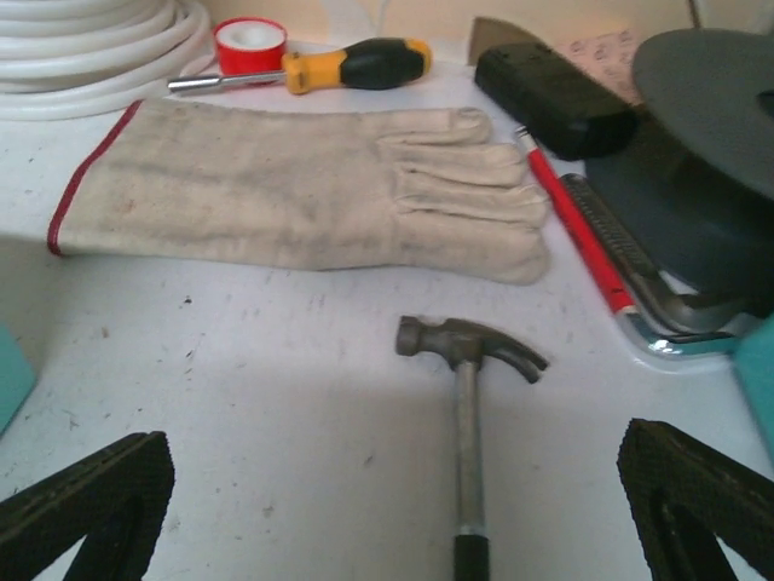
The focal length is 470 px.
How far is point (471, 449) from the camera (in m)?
0.178
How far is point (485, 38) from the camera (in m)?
0.403
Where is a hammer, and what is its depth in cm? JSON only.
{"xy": [466, 377], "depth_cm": 19.7}
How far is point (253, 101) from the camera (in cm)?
32.1
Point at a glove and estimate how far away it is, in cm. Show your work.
Location: (302, 194)
Edge pixels: (78, 168), (546, 199)
Span in the image = sqrt((546 - 78)^2 + (199 - 168)^2) = 469 px
Real span: about 24.7 cm
Distance from the camera = focal length * real span / span in the image = 470 * 24.7 / 469 = 24.8 cm
